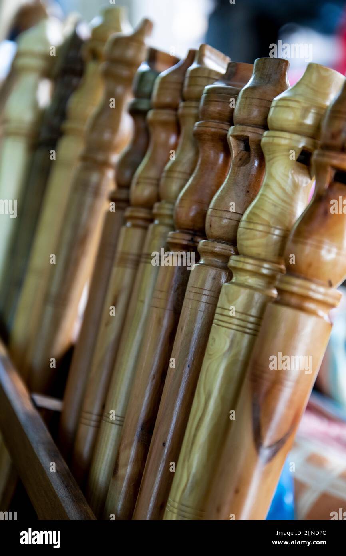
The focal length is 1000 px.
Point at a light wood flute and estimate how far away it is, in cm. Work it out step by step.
Position in the image: (155, 242)
Opposite edges: (95, 509), (205, 45)
Apparent size = √((205 - 95)² + (509 - 45)²) = 477 px
Actual size ≈ 34.8 cm
Depth = focal length · actual size / apparent size = 1000 · 34.8 / 477 = 73.0 cm
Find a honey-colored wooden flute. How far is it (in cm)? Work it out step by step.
Position in the image: (162, 325)
Opposite edges: (116, 512), (233, 61)
Apparent size = √((233 - 116)² + (512 - 61)²) = 466 px
Actual size ≈ 32.3 cm
Depth = focal length · actual size / apparent size = 1000 · 32.3 / 466 = 69.3 cm
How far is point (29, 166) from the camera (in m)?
1.05
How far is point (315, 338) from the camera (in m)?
0.59
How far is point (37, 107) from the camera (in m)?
1.04
